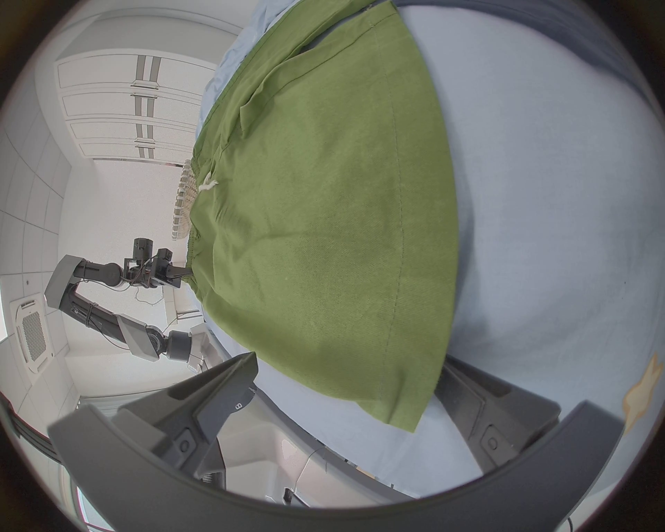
Quick one: depth of point (x=321, y=184) in metres?
Answer: 0.099 meters
Where along the depth axis is point (x=365, y=232), counting from the camera in metres?
Answer: 0.081 meters
Which has the larger depth value, point (x=343, y=334) or point (x=417, y=167)?
Answer: point (x=343, y=334)
Depth reading at point (x=227, y=204) in metres?
Answer: 0.201 meters
Tell me how far into the scene point (x=351, y=431) sits, measured from the camera. Report lengths in metres.
Answer: 0.092 meters
Report the point-to-point distance between point (x=321, y=184) and point (x=351, y=431). Report lengths in metres.
Answer: 0.157 meters
